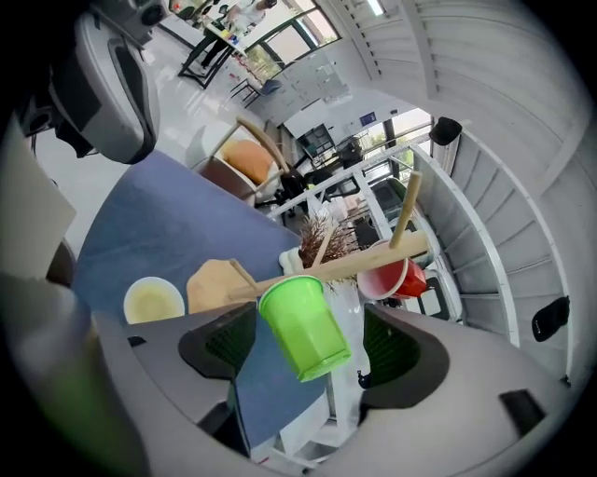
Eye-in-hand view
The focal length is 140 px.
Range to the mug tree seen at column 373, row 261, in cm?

Measured from the camera, the mug tree seen at column 373, row 261 is 12.6 cm away.

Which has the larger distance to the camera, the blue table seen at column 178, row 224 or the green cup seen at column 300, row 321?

As for the blue table seen at column 178, row 224 and the green cup seen at column 300, row 321, the farther away is the blue table.

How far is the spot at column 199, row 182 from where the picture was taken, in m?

Seen from the camera, the spot at column 199, row 182 lies at a depth of 0.285 m.

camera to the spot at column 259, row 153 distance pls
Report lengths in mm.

The camera sees the spot at column 259, row 153 at a depth of 1201 mm.

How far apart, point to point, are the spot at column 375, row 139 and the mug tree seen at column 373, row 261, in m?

The estimated distance from the mug tree seen at column 373, row 261 to the spot at column 375, row 139 is 5.171 m.

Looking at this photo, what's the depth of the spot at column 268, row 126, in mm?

Looking through the camera, the spot at column 268, row 126 is about 2470 mm away.

